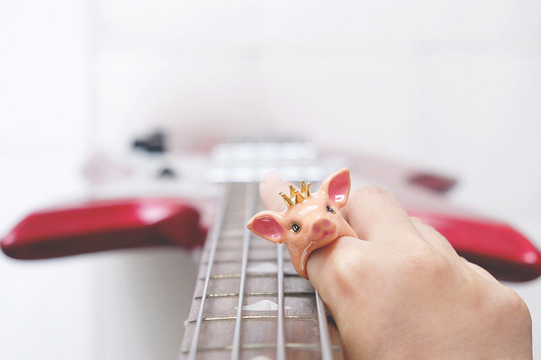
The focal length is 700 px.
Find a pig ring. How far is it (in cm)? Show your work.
Position in the image: (307, 218)
Endpoints: (275, 242), (350, 187)
Apparent size = √((350 - 275)² + (242 - 187)²) = 93 px
Physical size ≈ 3.0 cm
Depth = focal length · physical size / apparent size = 700 · 3.0 / 93 = 22.6 cm
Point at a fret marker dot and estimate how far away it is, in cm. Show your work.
Position in the image: (262, 306)
Endpoints: (234, 307), (291, 307)
Apparent size = 291 - 234 = 57 px
Physical size ≈ 1.9 cm
Depth = focal length · physical size / apparent size = 700 · 1.9 / 57 = 23.3 cm
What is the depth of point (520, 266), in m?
0.312
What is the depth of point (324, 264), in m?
0.220
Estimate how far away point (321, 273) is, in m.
0.221
